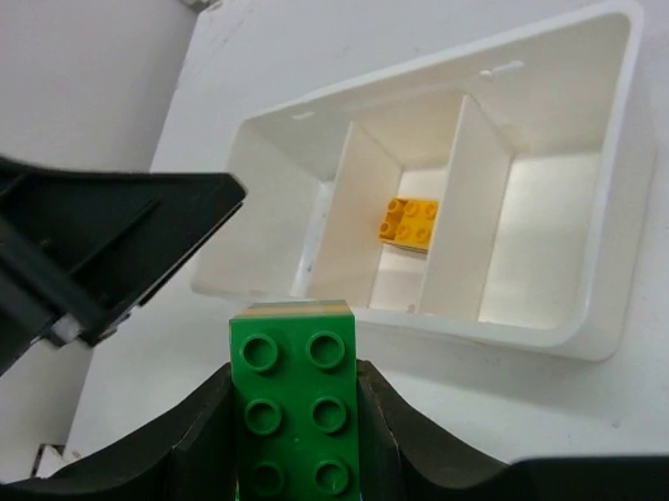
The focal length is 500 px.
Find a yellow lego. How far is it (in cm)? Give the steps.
Location: (407, 226)
Endpoints: (402, 246), (413, 198)
Apparent size = sqrt((413 - 402)^2 + (246 - 198)^2) = 49 px
Actual size ≈ 3.2 cm
Distance from the camera = focal length * actual size / apparent size = 500 * 3.2 / 49 = 32.7 cm
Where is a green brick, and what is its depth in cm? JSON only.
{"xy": [294, 374], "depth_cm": 12.5}
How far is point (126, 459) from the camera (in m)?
0.080
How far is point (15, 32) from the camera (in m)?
0.663
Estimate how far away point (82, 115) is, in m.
0.730
